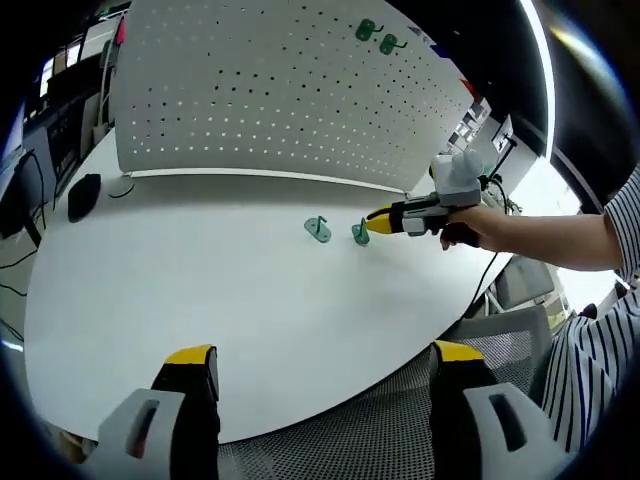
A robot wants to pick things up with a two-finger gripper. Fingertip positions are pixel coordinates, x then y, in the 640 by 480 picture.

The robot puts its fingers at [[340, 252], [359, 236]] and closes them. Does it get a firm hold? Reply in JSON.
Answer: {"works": false, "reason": "misses"}

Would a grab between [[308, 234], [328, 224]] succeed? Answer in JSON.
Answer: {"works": true}

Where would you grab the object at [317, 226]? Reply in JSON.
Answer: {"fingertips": [[309, 234], [328, 224]]}

